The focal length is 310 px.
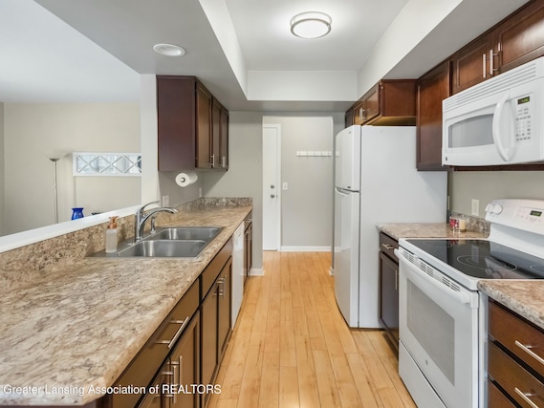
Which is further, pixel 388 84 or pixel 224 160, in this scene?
pixel 224 160

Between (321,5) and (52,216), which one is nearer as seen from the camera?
(321,5)

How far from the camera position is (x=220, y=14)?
1.87 metres

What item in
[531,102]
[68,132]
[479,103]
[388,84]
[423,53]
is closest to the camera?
[531,102]

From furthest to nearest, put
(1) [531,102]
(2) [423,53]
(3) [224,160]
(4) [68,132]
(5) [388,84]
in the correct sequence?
(4) [68,132]
(3) [224,160]
(5) [388,84]
(2) [423,53]
(1) [531,102]

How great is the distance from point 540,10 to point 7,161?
636 centimetres

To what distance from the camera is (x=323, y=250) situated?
5328 millimetres

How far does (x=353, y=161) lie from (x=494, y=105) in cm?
112

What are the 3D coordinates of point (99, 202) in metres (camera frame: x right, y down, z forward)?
(-2.73, -0.03, 5.02)

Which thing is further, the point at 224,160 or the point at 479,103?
the point at 224,160

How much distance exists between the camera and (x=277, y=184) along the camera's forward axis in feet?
17.4

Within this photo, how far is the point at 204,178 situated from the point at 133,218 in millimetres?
1862

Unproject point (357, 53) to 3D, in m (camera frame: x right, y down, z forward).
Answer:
(0.76, -1.34, 2.77)

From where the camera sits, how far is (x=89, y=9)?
147 centimetres

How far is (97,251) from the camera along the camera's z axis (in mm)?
1697

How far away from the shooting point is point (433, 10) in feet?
5.28

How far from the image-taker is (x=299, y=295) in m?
3.37

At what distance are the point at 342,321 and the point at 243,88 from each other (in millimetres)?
2304

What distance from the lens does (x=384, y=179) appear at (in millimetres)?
2477

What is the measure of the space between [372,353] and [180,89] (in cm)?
248

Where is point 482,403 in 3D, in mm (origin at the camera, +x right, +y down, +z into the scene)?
(796, 755, 1161)

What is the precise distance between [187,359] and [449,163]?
1756 millimetres

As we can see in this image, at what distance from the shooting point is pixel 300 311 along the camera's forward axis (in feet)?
9.75
